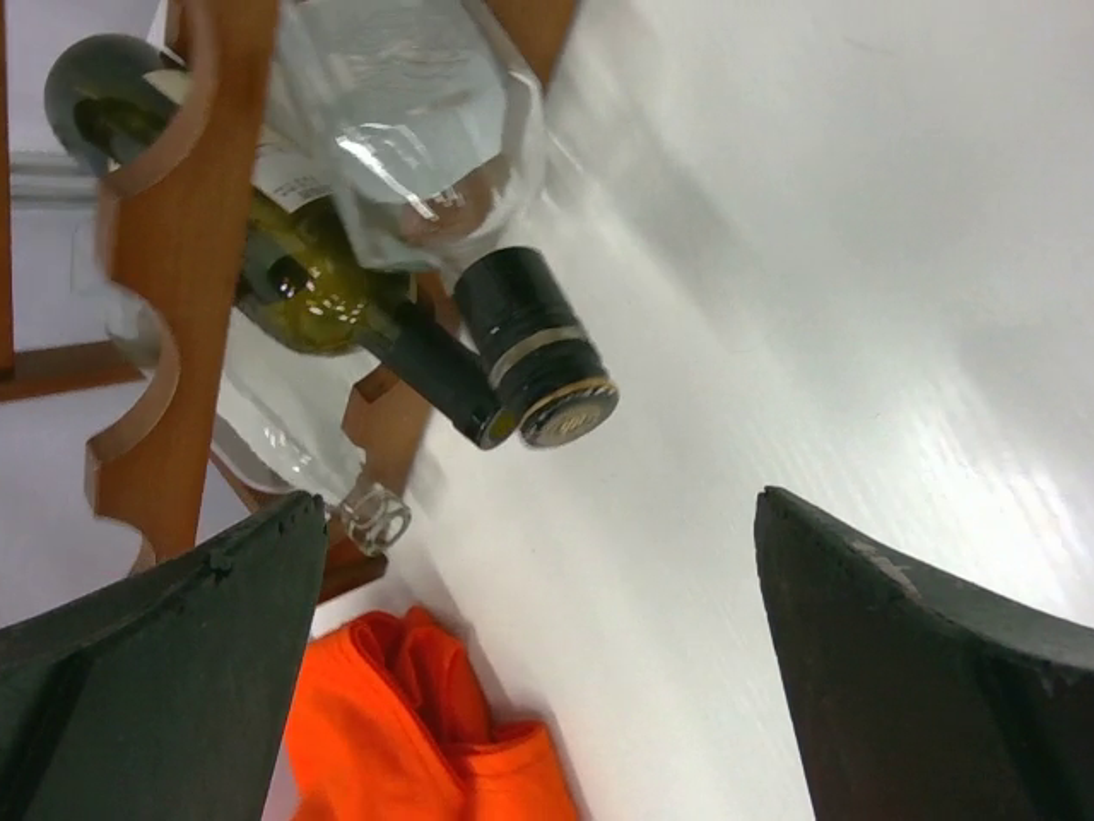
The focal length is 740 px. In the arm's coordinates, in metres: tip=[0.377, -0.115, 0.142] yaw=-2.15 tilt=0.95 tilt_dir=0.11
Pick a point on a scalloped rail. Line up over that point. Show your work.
Scalloped rail: at (170, 240)
Where the gripper would land: (799, 409)
Gap right in the picture: about -0.128 m
Gap up in the picture: about 0.055 m
Picture right, in the arm's axes = (cos(yaw), sin(yaw)) = (cos(-2.15), sin(-2.15)) = (-0.547, -0.837)
Picture up, in the arm's axes = (-sin(yaw), cos(yaw)) = (0.837, -0.547)
Move = gap right * picture right + gap up * picture up = -0.128 * (-0.547, -0.837) + 0.055 * (0.837, -0.547) = (0.116, 0.077) m
New position = tip + move = (0.377, -0.115) + (0.116, 0.077) = (0.493, -0.038) m
Length of the move = sqrt(0.116^2 + 0.077^2) = 0.139 m
Lined up before the move (within 0.02 m)? 0.139 >= 0.02, so no
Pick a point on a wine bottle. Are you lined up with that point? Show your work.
Wine bottle: at (411, 84)
Where the gripper would land: (799, 409)
Gap right in the picture: about -0.082 m
Gap up in the picture: about 0.098 m
Picture right, in the arm's axes = (cos(yaw), sin(yaw)) = (cos(-2.15), sin(-2.15)) = (-0.547, -0.837)
Picture up, in the arm's axes = (-sin(yaw), cos(yaw)) = (0.837, -0.547)
Move = gap right * picture right + gap up * picture up = -0.082 * (-0.547, -0.837) + 0.098 * (0.837, -0.547) = (0.127, 0.015) m
New position = tip + move = (0.377, -0.115) + (0.127, 0.015) = (0.504, -0.100) m
Length of the move = sqrt(0.127^2 + 0.015^2) = 0.128 m
Lined up (within 0.02 m)? 0.128 >= 0.02, so no
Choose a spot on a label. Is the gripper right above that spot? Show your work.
Label: at (286, 178)
Where the gripper would land: (799, 409)
Gap right in the picture: about -0.199 m
Gap up in the picture: about 0.083 m
Picture right, in the arm's axes = (cos(yaw), sin(yaw)) = (cos(-2.15), sin(-2.15)) = (-0.547, -0.837)
Picture up, in the arm's axes = (-sin(yaw), cos(yaw)) = (0.837, -0.547)
Move = gap right * picture right + gap up * picture up = -0.199 * (-0.547, -0.837) + 0.083 * (0.837, -0.547) = (0.178, 0.121) m
New position = tip + move = (0.377, -0.115) + (0.178, 0.121) = (0.555, 0.006) m
Length of the move = sqrt(0.178^2 + 0.121^2) = 0.215 m
Lined up (within 0.02 m)? 0.215 >= 0.02, so no
